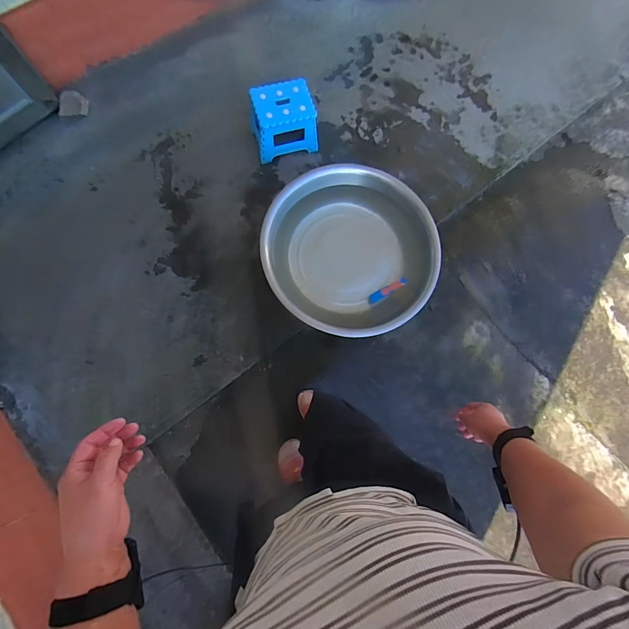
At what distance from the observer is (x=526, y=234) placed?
5.043ft

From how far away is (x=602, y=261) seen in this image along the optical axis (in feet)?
4.934

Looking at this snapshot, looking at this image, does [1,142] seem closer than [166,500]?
No

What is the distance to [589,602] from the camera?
6.79 inches

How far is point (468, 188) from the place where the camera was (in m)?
1.502

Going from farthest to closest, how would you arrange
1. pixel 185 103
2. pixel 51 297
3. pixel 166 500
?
1. pixel 185 103
2. pixel 51 297
3. pixel 166 500

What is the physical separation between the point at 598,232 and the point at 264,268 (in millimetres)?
1516

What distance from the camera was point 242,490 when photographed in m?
1.226

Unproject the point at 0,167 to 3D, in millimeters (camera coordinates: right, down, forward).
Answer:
(-1257, -589, 1356)

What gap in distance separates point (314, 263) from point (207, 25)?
3.928ft

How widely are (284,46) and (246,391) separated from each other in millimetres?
1501

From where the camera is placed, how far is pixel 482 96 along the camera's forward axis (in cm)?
156.0

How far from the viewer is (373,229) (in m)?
1.320

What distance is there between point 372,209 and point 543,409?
106.9 centimetres

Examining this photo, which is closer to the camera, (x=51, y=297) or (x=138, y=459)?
(x=138, y=459)

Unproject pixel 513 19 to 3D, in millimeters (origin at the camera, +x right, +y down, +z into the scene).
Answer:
(934, -1385, 1589)

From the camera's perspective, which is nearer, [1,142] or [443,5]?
[1,142]

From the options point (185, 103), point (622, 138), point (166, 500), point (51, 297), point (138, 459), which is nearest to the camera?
point (138, 459)

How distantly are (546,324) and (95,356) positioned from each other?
1814 mm

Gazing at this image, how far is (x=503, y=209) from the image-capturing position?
153.7cm

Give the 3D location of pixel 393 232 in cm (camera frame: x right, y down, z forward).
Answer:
(30.6, -31.5, 130.8)

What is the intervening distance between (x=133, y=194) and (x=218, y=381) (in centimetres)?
84.7

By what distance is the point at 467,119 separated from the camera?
1.540 meters
